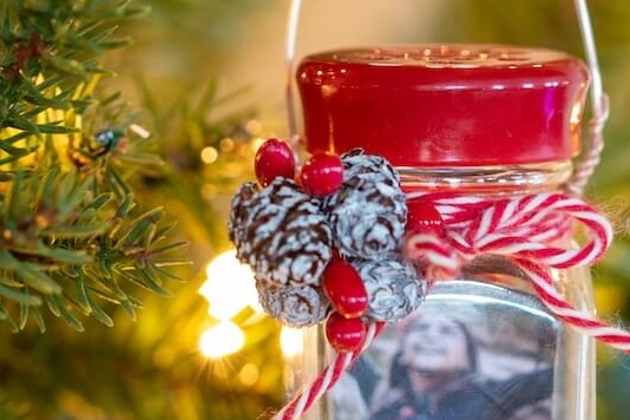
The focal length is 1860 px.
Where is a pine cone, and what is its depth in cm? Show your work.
Pixel: (281, 233)
Opposite edges: (242, 184), (320, 279)
Size in the image = √((320 - 242)² + (279 - 184)²) = 123 px
True size ≈ 1.7 cm
Depth = focal length × true size / size in the image = 1860 × 1.7 / 123 = 25.7 cm
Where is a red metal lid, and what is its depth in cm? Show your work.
Pixel: (444, 103)
Opposite edges: (302, 99), (583, 105)
Size in the image = √((583 - 302)² + (105 - 99)²) = 281 px
True size ≈ 4.0 cm
Depth = focal length × true size / size in the image = 1860 × 4.0 / 281 = 26.5 cm
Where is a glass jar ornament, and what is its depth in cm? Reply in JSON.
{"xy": [441, 368], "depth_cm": 27.3}
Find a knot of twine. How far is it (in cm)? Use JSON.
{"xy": [533, 257], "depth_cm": 26.9}
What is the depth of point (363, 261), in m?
0.259
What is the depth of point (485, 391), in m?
0.275
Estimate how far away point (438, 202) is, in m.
0.267
